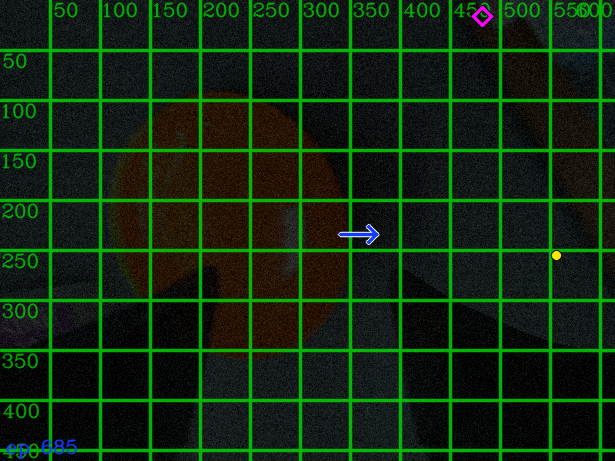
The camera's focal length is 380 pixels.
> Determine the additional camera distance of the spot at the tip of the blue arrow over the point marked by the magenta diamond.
5.8cm
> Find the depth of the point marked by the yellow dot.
19.1cm
